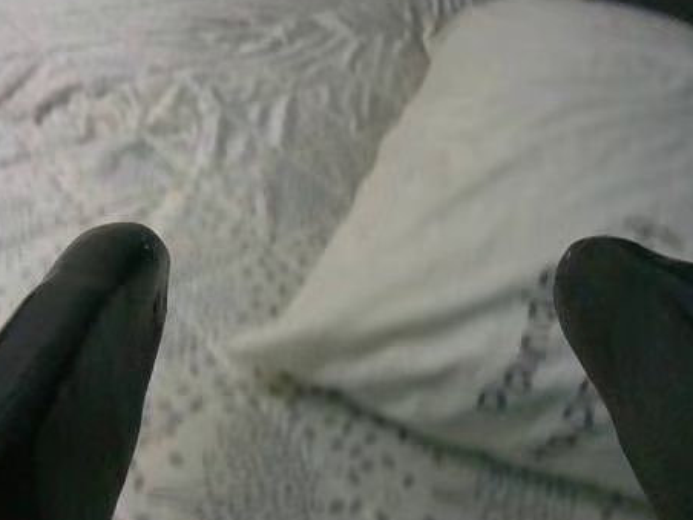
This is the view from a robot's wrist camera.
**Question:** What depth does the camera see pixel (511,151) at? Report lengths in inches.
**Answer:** ~15.3in

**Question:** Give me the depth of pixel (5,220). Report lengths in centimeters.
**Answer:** ~46.9cm

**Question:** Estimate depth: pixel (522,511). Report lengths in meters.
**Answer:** ~0.368m

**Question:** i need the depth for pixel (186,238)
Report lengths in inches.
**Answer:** ~19.2in

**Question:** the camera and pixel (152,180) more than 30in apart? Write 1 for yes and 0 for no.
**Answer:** 0

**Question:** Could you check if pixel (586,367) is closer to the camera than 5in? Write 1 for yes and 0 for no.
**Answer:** 1

